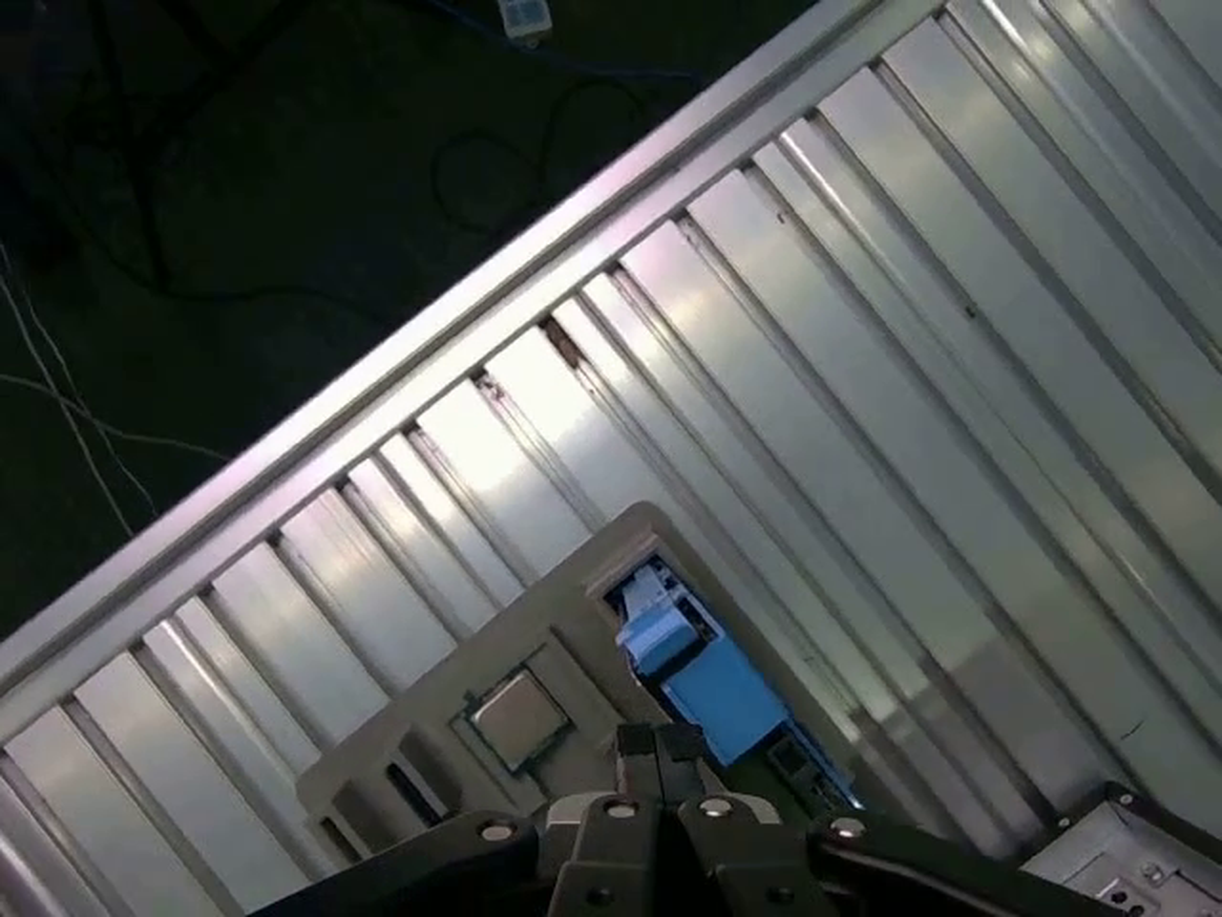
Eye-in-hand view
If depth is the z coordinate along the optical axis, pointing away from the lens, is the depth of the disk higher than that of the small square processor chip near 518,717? no
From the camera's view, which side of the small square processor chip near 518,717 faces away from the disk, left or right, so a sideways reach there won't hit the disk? left
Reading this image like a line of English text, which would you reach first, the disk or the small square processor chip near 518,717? the small square processor chip
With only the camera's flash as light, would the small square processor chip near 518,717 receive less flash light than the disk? yes
